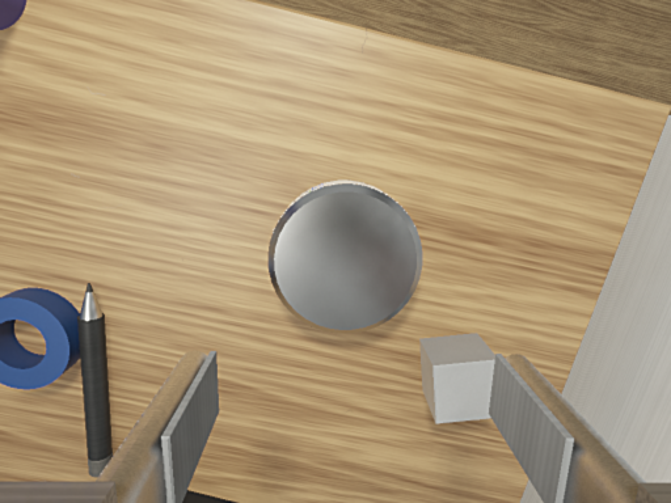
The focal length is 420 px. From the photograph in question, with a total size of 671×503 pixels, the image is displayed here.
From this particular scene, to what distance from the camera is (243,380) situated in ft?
0.92

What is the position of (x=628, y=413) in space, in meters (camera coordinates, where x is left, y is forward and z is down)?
(-0.199, 0.288, 0.110)

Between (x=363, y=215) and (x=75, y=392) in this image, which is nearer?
(x=363, y=215)

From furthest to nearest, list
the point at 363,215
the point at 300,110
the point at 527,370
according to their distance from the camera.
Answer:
the point at 300,110 → the point at 363,215 → the point at 527,370

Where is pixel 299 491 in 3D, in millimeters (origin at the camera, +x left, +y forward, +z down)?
(26, 302, 171)

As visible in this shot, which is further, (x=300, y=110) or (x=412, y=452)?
(x=412, y=452)

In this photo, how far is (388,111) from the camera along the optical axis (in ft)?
0.80

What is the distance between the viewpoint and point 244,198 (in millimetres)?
254

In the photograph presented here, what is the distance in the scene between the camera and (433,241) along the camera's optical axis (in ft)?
0.86

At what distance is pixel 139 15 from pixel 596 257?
0.997ft

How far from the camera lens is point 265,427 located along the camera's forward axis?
29.0 centimetres

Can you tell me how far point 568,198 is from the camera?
25.8cm

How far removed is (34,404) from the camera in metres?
0.28

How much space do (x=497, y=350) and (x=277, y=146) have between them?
7.57 inches

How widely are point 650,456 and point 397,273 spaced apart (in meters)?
0.20

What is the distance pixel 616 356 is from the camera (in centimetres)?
30.8

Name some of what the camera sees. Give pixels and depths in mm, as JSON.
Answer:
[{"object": "can", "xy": [345, 257], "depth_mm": 228}, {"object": "marker", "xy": [95, 383], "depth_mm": 265}, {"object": "cube", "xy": [456, 376], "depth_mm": 242}]
